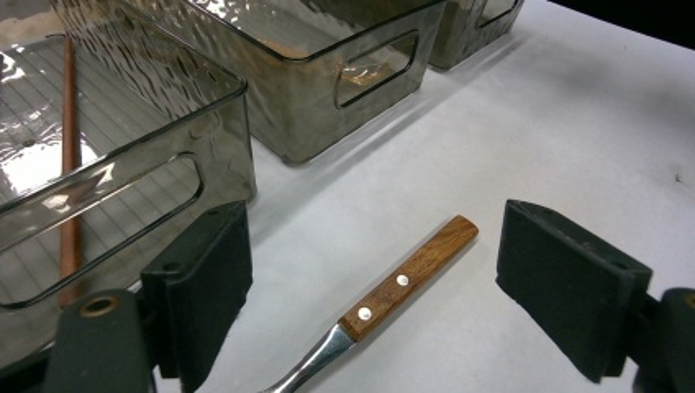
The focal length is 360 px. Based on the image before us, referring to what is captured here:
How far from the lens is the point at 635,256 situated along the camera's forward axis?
21.4cm

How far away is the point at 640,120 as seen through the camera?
1.018ft

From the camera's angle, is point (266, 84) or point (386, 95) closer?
point (266, 84)

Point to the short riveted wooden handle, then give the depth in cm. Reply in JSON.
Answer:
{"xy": [410, 275], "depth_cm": 17.8}

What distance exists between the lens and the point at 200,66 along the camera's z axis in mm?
176

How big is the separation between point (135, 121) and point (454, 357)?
244 mm

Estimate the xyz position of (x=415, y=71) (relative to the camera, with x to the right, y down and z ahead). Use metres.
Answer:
(0.053, -0.098, 0.276)

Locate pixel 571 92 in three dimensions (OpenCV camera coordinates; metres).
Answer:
(0.208, -0.097, 0.328)

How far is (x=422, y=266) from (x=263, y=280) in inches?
3.20

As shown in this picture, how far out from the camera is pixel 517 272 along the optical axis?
9.1 cm

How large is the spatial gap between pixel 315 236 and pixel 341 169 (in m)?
0.056

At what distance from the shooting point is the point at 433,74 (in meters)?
0.324

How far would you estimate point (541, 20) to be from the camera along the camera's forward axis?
425 mm

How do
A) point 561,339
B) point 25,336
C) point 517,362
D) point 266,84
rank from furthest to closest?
point 266,84
point 517,362
point 25,336
point 561,339

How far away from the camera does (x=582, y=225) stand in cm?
22.6

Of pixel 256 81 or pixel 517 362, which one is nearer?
pixel 517 362

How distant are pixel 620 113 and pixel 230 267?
1.203ft

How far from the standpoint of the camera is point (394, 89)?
268mm
